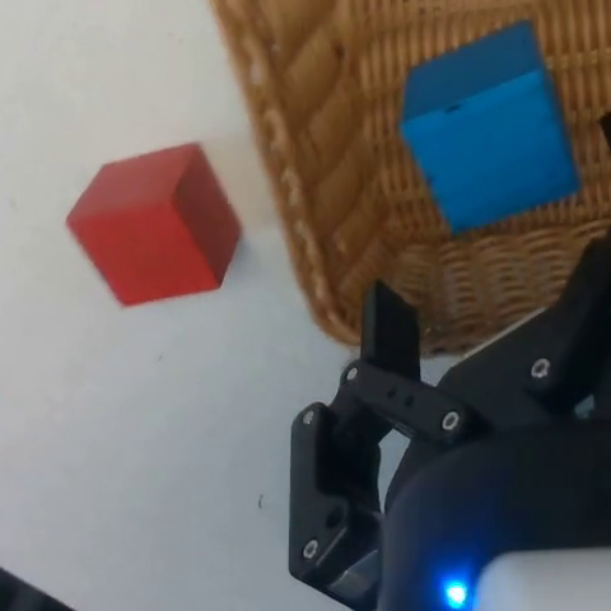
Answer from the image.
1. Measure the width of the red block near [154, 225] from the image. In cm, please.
6.6
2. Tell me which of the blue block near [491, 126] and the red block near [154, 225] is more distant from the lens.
red block
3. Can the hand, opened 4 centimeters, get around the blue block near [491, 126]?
Nope
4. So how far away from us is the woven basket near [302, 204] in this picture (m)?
0.296
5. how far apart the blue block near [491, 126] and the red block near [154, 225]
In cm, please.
14.5
